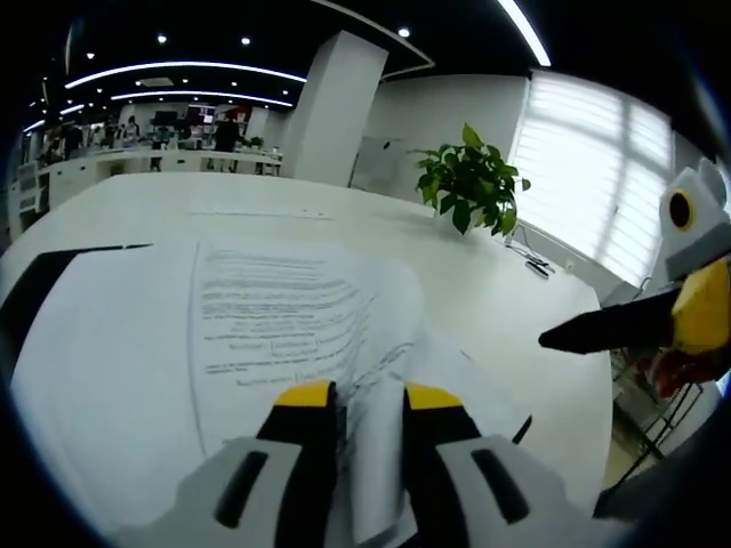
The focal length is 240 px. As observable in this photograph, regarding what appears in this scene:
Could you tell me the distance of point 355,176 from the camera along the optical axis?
11.887 feet

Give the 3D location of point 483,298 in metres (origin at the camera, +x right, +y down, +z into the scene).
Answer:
(0.170, 0.037, 0.325)

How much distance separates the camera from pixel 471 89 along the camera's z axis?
214.0 cm

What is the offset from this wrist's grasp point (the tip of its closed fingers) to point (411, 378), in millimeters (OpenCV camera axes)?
(23, 5, 20)

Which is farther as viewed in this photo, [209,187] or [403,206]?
[403,206]

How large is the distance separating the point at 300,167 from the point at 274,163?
1.529 feet

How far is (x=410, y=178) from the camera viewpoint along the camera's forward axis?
2907 mm

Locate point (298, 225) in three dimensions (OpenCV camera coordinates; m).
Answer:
(-0.118, -0.081, 0.390)

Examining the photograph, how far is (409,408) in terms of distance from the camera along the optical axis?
83 millimetres

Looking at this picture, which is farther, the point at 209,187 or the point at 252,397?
the point at 209,187

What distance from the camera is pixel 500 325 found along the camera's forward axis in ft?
0.853

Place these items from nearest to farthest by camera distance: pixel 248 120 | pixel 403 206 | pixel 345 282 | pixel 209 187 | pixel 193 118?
pixel 345 282
pixel 209 187
pixel 403 206
pixel 193 118
pixel 248 120

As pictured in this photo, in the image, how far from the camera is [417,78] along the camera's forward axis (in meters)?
2.760

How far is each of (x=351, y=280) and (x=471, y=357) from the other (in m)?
0.137

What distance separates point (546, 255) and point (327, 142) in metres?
2.605

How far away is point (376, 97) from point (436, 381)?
4.621 metres

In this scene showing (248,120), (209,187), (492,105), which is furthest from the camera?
(248,120)

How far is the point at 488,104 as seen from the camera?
2.010 meters

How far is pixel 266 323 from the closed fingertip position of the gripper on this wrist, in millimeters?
83

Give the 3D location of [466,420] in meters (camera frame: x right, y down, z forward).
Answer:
(0.035, 0.052, 0.068)

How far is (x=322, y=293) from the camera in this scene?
0.668 ft

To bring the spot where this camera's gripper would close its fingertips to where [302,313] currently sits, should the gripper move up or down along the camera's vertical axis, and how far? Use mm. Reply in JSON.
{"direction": "up", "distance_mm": 29}

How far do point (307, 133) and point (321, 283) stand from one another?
2668 mm

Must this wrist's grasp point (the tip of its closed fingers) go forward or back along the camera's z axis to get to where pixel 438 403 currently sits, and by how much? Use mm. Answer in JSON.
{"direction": "back", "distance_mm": 34}

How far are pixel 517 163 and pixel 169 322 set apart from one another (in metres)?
2.675

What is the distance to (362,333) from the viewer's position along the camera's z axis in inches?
6.45

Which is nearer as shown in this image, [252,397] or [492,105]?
[252,397]
